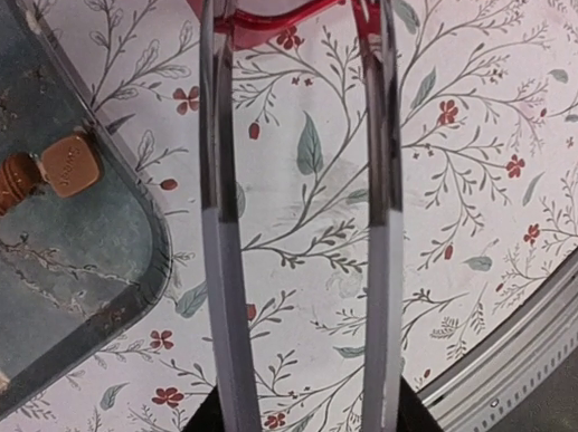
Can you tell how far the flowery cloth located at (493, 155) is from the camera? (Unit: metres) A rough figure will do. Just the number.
0.22

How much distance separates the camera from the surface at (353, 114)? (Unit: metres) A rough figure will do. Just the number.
0.19

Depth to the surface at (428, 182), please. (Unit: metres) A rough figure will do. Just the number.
0.22

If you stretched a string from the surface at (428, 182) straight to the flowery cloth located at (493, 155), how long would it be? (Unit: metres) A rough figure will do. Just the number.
0.05

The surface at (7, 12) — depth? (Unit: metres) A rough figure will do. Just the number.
0.13

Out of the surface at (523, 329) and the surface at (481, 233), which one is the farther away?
surface at (523, 329)

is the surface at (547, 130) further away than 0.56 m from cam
No

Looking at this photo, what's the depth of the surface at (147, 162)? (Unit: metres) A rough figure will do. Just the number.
0.17

